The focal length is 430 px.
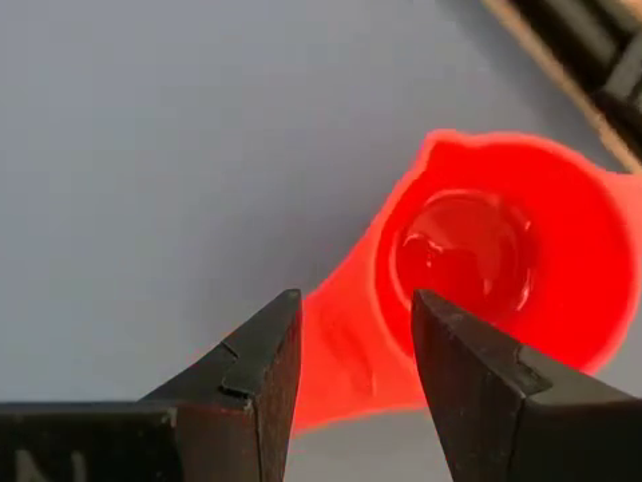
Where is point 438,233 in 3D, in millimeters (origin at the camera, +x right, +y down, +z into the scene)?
(43, -3, 158)

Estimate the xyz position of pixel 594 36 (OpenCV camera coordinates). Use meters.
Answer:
(0.095, -0.071, 0.147)

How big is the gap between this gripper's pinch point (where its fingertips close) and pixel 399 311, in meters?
0.042

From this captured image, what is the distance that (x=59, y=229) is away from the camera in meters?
0.164

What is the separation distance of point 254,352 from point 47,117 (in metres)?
0.145

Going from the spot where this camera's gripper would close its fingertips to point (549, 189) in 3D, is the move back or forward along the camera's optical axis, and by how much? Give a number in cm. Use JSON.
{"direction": "forward", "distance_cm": 2.1}

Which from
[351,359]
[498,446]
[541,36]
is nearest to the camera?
[498,446]

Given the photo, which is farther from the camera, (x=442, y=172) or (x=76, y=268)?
(x=76, y=268)

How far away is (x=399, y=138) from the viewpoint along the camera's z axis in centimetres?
16.1

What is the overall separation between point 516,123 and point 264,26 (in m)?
0.100

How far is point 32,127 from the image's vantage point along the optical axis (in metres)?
0.163

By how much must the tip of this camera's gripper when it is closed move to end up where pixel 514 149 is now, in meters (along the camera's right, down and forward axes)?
(0.043, -0.043, 0.011)

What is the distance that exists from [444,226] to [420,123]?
0.128 feet

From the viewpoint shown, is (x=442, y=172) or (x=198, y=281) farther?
(x=198, y=281)

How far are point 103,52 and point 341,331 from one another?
0.136 m

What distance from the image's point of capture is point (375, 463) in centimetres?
16.5

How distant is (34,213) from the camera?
0.164 metres

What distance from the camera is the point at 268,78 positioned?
0.527 ft

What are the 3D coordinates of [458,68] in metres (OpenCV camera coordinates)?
(0.051, -0.064, 0.159)

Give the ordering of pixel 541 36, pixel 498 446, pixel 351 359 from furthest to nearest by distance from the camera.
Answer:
1. pixel 541 36
2. pixel 351 359
3. pixel 498 446

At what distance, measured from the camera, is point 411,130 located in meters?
0.160

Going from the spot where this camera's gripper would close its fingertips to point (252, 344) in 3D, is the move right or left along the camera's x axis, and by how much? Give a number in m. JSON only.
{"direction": "left", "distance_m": 0.023}

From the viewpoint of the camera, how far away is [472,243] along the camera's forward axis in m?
0.158

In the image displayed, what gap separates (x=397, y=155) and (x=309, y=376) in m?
0.086

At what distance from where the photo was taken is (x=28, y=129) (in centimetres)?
16.3

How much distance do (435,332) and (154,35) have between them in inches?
5.78

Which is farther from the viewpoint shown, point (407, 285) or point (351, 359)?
point (407, 285)
